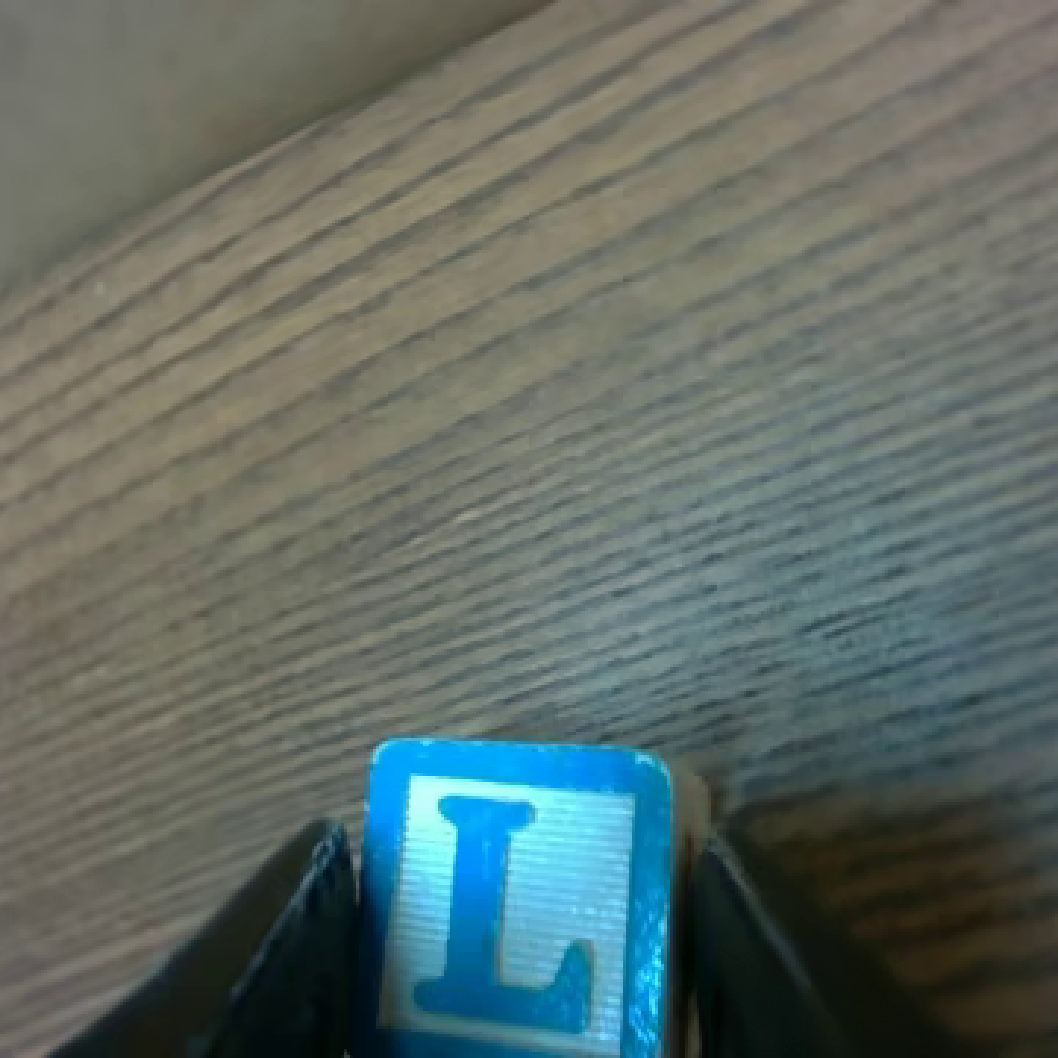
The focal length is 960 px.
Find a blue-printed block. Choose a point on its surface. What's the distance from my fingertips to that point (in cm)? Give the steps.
Where the fingertips would meet: at (518, 875), depth ~ 9.5 cm
Blue-printed block: at (533, 839), depth ~ 8.3 cm
Ahead = object depth - fingertip depth = 8.3 - 9.5 = -1.2 cm
Right of the fingertips ~ 0.1 cm
Down from the fingertips ~ -0.7 cm
Straight-line distance = sqrt(ahead**2 + right**2 + down**2) = sqrt((-1.2)**2 + 0.1**2 + (-0.7)**2) = 1.4 cm
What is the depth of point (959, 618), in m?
0.111
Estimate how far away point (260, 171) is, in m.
0.169
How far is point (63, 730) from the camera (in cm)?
14.4
